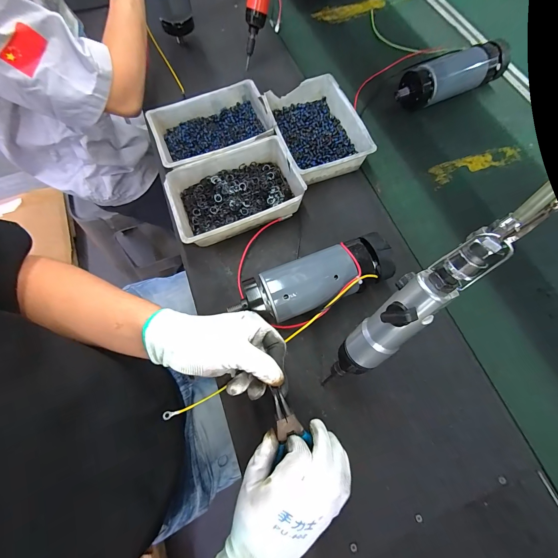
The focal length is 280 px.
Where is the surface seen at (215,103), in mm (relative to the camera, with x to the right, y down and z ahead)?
(-123, -338, 543)

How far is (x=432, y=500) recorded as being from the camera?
334mm

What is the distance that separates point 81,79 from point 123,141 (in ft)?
0.705

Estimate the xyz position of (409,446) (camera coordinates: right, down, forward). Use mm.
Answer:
(165, 211, 353)

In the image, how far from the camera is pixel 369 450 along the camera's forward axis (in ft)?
1.169

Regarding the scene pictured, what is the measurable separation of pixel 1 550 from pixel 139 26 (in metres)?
0.719

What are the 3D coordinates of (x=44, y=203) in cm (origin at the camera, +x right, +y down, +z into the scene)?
(-107.2, -34.4, 128.5)

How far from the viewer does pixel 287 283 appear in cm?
37.4

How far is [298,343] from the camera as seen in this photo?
1.333ft

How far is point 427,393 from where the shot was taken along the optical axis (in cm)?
37.1

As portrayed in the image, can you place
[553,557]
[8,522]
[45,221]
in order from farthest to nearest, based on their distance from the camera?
[45,221] > [553,557] > [8,522]

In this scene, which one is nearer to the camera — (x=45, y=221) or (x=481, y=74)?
(x=481, y=74)

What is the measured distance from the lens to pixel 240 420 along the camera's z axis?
373mm

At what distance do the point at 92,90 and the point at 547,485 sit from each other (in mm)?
857

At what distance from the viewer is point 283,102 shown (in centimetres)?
54.6

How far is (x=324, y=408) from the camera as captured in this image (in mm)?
374

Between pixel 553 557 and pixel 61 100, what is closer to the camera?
pixel 553 557

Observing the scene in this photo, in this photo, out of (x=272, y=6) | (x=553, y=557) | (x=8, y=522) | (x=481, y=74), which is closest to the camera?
(x=8, y=522)

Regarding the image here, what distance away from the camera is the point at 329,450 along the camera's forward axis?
0.294 m

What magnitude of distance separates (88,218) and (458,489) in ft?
3.307

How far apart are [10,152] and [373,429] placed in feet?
2.929

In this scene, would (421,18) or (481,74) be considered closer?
(481,74)

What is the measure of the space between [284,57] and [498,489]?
33.53 inches
